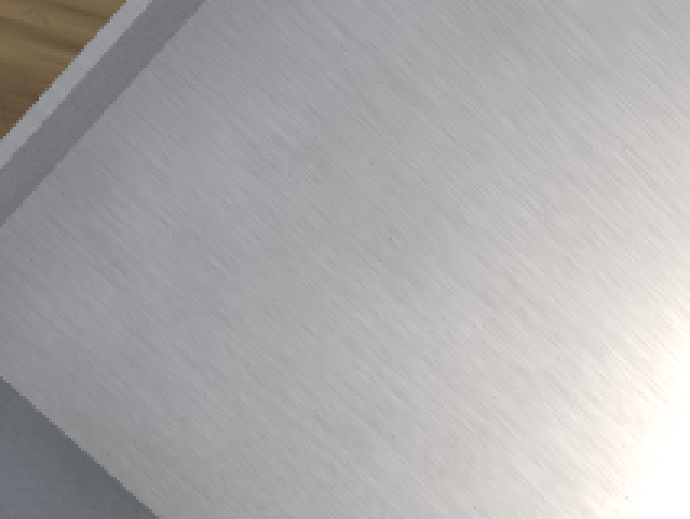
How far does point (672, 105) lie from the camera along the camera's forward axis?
1.485 feet

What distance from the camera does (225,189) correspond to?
466mm

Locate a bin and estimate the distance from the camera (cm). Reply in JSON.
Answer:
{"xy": [562, 280], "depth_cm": 46.4}

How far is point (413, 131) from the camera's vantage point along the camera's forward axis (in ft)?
1.506

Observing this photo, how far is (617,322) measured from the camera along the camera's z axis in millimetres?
465
